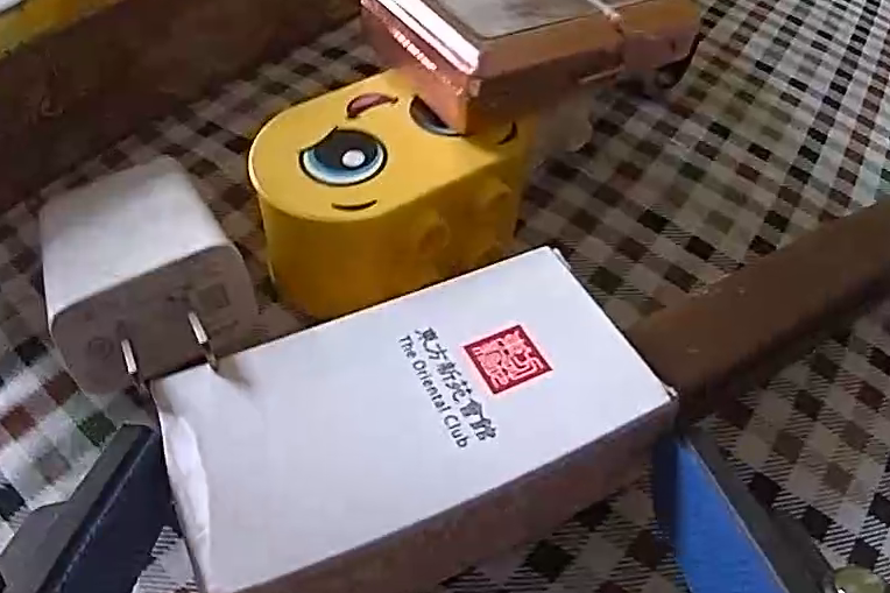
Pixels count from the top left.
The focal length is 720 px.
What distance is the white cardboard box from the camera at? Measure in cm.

10.3cm

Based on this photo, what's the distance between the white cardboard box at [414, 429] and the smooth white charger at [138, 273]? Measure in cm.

5.5cm

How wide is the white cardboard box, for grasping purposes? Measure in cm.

4.5cm

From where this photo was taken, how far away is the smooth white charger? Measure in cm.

11.9cm

